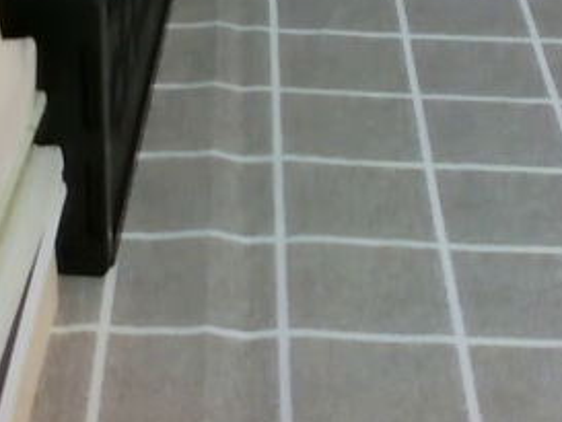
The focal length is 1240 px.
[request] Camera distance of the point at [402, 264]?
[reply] Approximately 368 millimeters.
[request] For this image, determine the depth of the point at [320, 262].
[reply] 366 millimeters or so.
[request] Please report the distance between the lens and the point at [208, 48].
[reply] I'd estimate 450 millimeters.
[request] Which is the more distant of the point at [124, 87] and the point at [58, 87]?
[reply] My answer is the point at [124, 87].
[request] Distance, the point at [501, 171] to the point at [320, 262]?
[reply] It's about 77 millimeters.
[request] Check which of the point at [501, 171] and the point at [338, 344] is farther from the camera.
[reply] I'd go with the point at [501, 171].
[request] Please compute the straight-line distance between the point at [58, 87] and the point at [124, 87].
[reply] roughly 49 millimeters
